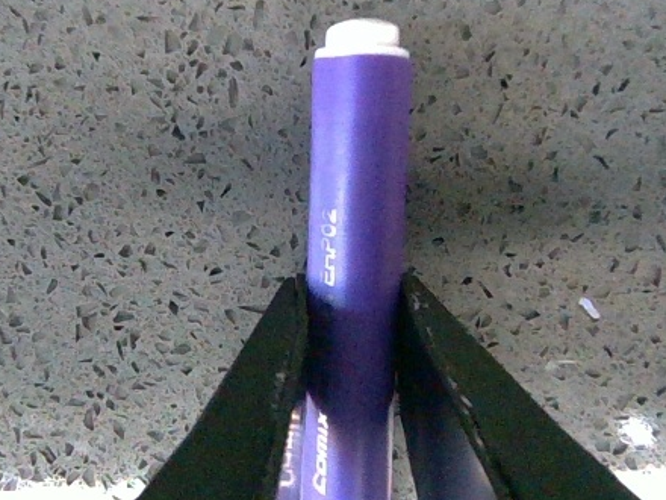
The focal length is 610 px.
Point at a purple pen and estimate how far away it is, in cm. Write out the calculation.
Location: (364, 70)
Edge pixels: (308, 273), (401, 276)
Size in pixels = sqrt((401 - 308)^2 + (276 - 273)^2) = 93 px
Real size ≈ 1.4 cm
Distance from the camera = focal length * real size / size in pixels = 610 * 1.4 / 93 = 9.2 cm
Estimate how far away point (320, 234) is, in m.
0.092
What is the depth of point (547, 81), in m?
0.104
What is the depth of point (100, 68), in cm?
10.7
